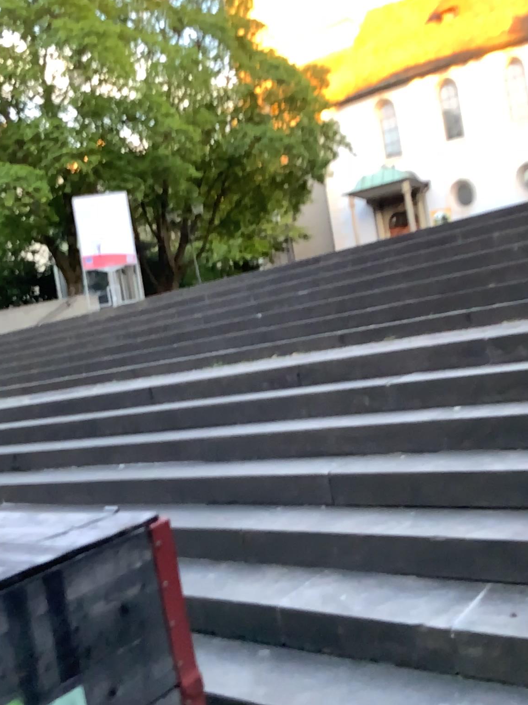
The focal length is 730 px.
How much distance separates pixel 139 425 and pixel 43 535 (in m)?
2.95

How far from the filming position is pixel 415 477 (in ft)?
9.82

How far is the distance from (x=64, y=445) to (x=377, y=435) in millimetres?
2429

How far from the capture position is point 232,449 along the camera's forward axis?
152 inches

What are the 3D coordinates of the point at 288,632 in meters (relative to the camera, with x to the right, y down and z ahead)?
(0.08, 0.97, 2.58)

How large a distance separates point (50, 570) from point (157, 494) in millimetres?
2356

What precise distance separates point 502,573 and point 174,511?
1707 mm

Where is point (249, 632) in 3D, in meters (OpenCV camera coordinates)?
(-0.05, 1.01, 2.70)

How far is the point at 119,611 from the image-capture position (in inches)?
67.9

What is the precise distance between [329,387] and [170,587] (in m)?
2.38

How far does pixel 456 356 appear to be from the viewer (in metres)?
3.76

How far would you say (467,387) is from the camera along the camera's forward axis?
11.3 feet

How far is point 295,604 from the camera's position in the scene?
2606 mm

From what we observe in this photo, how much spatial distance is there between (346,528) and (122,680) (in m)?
1.36

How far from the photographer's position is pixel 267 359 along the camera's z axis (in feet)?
16.3

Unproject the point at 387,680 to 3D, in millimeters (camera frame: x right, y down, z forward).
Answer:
(370, 975, 2226)

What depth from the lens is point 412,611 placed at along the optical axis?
234cm

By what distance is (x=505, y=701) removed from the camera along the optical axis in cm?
202
